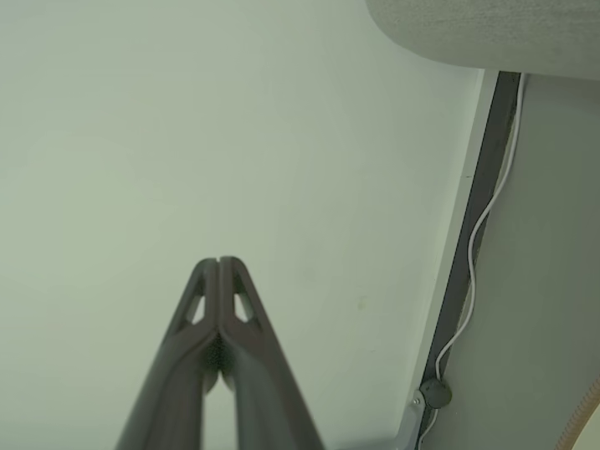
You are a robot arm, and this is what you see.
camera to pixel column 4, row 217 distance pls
Pixel column 4, row 217 appears at a camera distance of 24.3 inches.
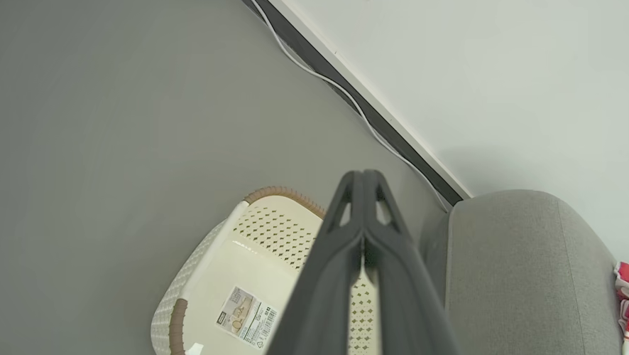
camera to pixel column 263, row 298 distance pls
Pixel column 263, row 298 appears at a camera distance of 19.5 inches.
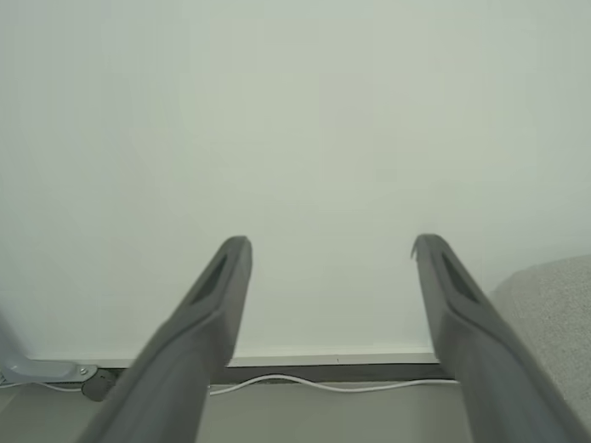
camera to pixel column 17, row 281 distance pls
Pixel column 17, row 281 appears at a camera distance of 33.1 inches.
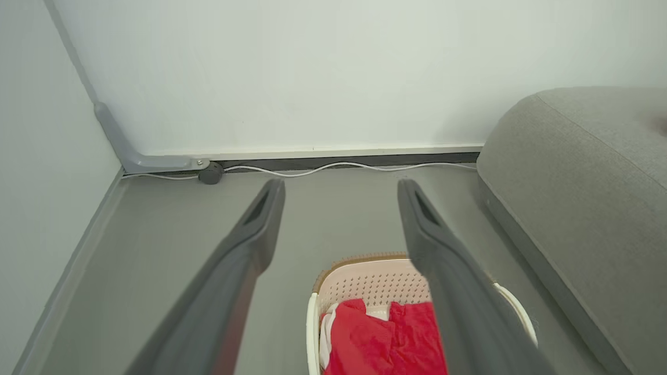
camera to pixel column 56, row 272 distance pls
Pixel column 56, row 272 appears at a camera distance of 18.4 inches.
